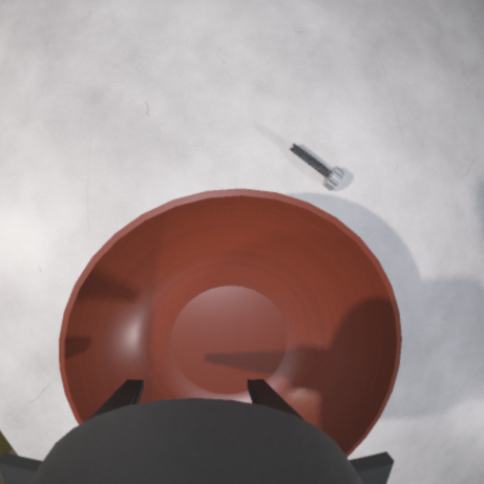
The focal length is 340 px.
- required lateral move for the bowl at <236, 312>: right
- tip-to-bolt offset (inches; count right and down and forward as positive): 3, -4, 1
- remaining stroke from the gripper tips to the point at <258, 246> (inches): 1
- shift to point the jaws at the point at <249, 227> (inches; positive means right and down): 1, -3
